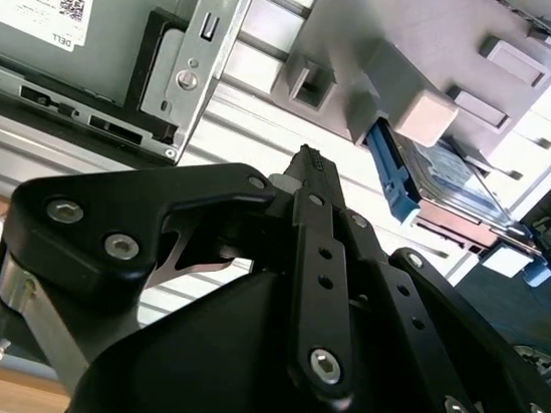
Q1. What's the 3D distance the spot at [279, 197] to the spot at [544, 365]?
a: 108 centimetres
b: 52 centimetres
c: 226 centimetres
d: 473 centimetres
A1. c

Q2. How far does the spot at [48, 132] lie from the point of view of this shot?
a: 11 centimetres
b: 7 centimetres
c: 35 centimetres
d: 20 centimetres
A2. d

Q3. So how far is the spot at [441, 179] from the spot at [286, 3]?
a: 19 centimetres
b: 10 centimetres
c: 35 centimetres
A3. a

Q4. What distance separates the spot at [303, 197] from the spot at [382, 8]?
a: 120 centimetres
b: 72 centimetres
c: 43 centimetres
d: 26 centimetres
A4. d

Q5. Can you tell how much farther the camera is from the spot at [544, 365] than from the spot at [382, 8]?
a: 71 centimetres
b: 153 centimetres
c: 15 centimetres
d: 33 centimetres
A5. b

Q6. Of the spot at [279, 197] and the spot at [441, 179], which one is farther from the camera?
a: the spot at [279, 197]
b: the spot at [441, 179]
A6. b

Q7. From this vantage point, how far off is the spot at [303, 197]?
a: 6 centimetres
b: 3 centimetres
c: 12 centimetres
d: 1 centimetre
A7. c

